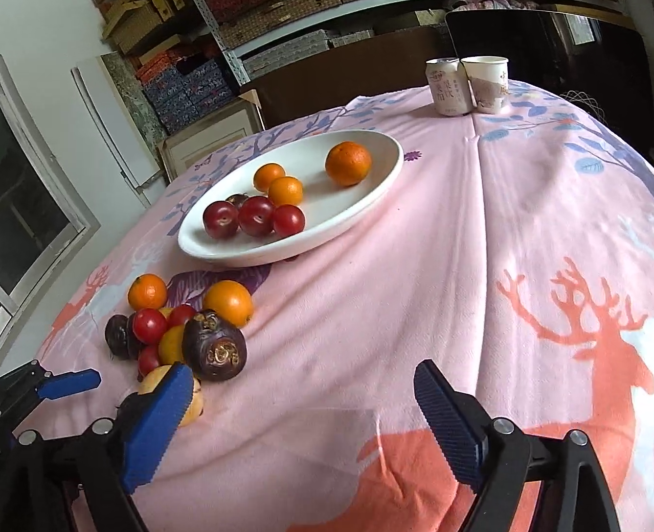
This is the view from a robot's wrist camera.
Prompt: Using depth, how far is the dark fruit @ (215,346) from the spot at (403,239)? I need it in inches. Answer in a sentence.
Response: They're about 6.1 in apart.

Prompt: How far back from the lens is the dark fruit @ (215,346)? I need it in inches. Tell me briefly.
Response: Somewhere near 6.7 in.

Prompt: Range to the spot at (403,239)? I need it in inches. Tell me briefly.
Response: Maybe 8.9 in.

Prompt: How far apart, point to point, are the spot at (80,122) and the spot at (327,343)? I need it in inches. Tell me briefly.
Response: Roughly 64.2 in in a straight line.

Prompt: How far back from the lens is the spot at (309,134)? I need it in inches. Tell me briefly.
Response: Estimated at 21.1 in.

